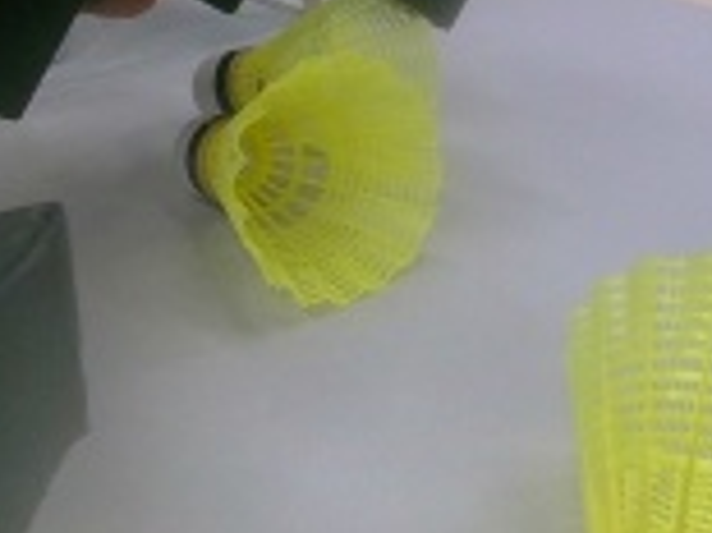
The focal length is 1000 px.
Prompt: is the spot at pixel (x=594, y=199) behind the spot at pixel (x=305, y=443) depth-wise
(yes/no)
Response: yes

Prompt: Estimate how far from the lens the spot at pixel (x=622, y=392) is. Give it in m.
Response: 0.170 metres or so.

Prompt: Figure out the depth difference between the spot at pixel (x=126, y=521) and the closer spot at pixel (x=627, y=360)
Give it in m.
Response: Something like 0.031 metres.

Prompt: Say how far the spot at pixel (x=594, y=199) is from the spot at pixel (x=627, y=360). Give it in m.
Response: About 0.146 metres, straight-line.

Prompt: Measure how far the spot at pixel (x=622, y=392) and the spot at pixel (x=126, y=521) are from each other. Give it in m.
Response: roughly 0.099 metres

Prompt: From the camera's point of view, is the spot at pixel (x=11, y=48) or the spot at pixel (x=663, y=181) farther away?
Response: Looks like the spot at pixel (x=663, y=181).

